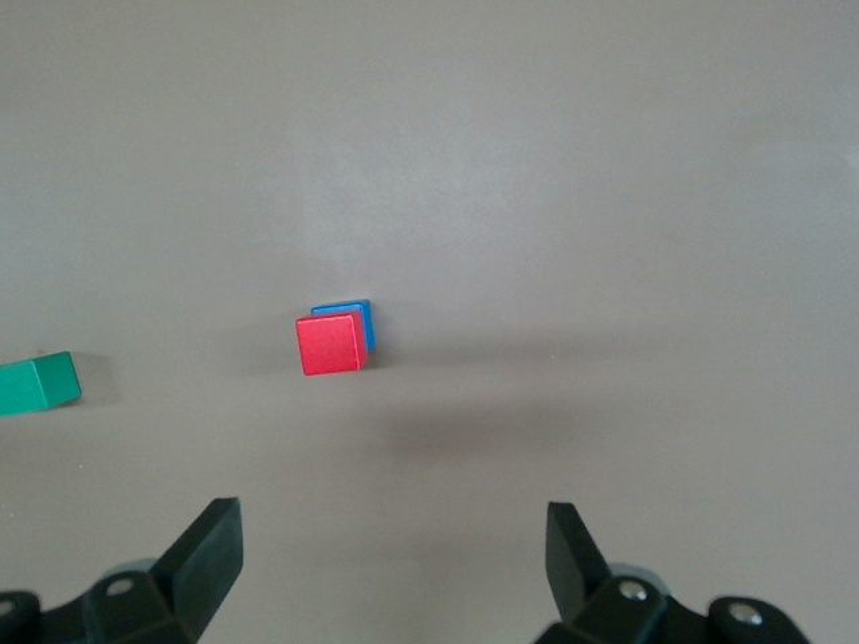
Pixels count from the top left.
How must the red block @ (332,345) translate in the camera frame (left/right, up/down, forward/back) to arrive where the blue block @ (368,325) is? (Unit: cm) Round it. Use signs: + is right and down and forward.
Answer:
[2, -2, 7]
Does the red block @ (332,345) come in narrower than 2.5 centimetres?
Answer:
No.
